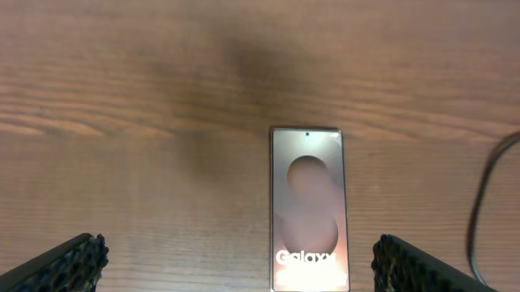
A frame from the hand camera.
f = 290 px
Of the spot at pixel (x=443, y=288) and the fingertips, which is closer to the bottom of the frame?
the spot at pixel (x=443, y=288)
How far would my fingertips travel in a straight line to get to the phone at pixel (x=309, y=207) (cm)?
~20.5 centimetres
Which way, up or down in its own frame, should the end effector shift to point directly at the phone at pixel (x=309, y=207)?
down
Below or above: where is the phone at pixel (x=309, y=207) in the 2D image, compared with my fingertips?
above
